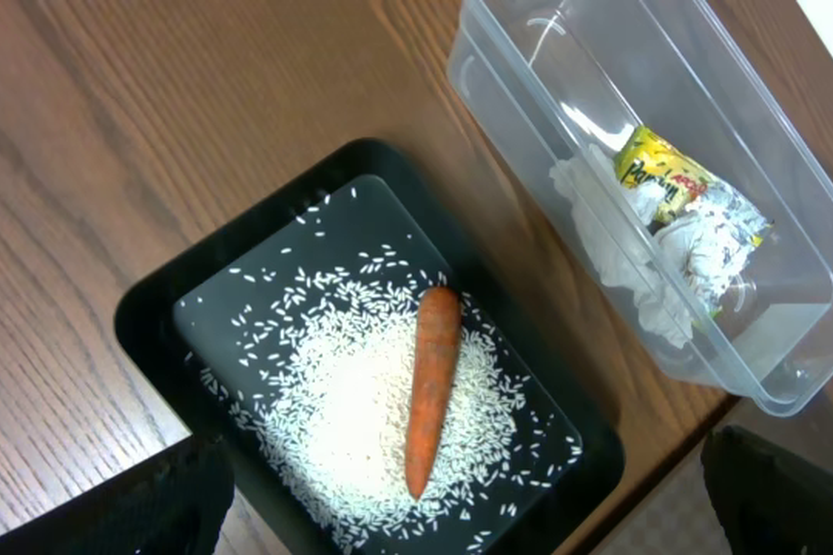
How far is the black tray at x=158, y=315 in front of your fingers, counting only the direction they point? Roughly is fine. In the gripper's forward direction, the gap from the tips to the black tray measures 18cm.
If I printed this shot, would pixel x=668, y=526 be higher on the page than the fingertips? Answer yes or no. No.
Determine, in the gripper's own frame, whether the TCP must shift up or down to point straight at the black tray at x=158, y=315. To aim directly at the black tray at x=158, y=315, the end effector must shift, in its own frame, down.
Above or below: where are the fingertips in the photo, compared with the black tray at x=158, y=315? In the photo, the fingertips are below the black tray at x=158, y=315.
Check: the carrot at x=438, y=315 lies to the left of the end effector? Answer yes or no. Yes
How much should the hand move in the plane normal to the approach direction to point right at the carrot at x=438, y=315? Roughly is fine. To center the carrot at x=438, y=315 on the tool axis, the gripper moves 2cm left and 8cm down.
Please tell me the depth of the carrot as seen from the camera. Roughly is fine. Judging by eye, the carrot is 31cm from the camera.
